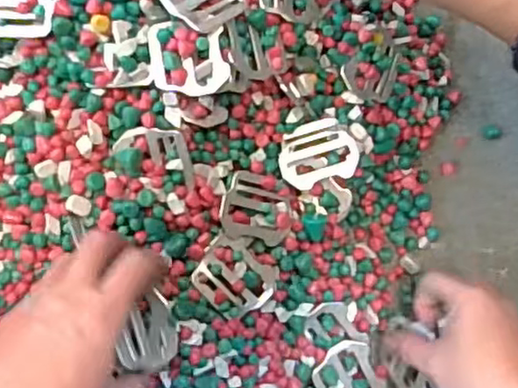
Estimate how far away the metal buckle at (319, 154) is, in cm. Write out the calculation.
Edge pixels: (279, 168), (359, 143)
Real size ~ 6.2 cm
Apparent size = sqrt((359 - 279)**2 + (168 - 143)**2) = 84 px
Focal length ~ 640 px
Distance from the camera = focal length * real size / apparent size = 640 * 6.2 / 84 = 47.2 cm
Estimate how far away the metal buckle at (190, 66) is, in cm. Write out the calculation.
Edge pixels: (148, 68), (232, 67)
Real size ~ 5.4 cm
Apparent size = sqrt((232 - 148)**2 + (68 - 67)**2) = 84 px
Distance from the camera = focal length * real size / apparent size = 640 * 5.4 / 84 = 41.1 cm
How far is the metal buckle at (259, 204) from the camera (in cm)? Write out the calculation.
Edge pixels: (270, 176), (270, 247)
Real size ~ 5.1 cm
Apparent size = 247 - 176 = 71 px
Distance from the camera = focal length * real size / apparent size = 640 * 5.1 / 71 = 46.0 cm
